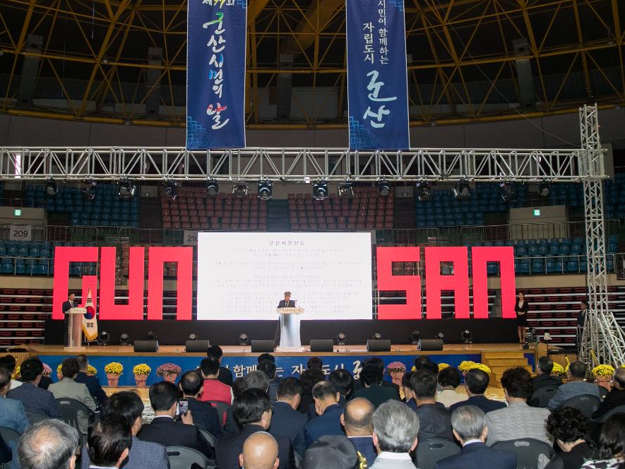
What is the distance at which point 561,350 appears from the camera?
1978 centimetres

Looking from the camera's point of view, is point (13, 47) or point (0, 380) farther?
point (13, 47)

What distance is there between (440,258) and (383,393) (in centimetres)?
1327

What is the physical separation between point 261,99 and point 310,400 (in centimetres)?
2412

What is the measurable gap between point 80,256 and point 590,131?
14279 millimetres

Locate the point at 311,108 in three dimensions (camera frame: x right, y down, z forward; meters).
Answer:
(-0.07, -5.37, 31.25)

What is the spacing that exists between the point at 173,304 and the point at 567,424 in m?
21.7

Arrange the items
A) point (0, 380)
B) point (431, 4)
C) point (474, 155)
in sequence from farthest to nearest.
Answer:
point (431, 4) → point (474, 155) → point (0, 380)

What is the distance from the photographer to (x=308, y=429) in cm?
603

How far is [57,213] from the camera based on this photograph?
2862 centimetres

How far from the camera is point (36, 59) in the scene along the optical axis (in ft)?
87.8

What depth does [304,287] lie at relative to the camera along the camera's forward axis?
2085cm

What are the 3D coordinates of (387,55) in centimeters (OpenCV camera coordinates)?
(147, -352, 1448)

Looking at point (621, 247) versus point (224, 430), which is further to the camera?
point (621, 247)

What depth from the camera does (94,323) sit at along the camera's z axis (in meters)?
18.9

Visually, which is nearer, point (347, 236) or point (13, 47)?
point (347, 236)

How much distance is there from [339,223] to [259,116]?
5776 millimetres

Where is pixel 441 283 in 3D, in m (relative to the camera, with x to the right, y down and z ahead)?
(3.58, 1.36, 20.44)

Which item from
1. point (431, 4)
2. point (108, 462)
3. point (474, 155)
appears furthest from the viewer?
point (431, 4)

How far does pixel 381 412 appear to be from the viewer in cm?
428

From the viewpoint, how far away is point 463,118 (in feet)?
97.1

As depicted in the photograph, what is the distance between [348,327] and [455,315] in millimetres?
3177

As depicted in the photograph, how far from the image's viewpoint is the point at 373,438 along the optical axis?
463 cm
